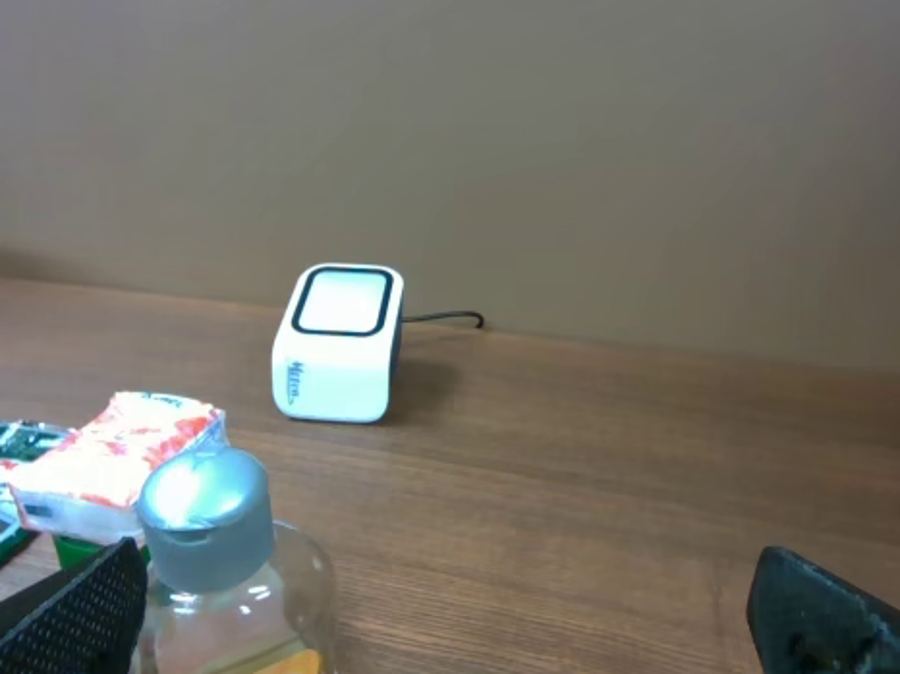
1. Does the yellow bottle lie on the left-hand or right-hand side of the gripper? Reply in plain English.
Left, I think.
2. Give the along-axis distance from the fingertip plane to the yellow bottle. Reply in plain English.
Around 4.5 cm to go.
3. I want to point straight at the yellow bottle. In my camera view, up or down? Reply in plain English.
I'd say down.
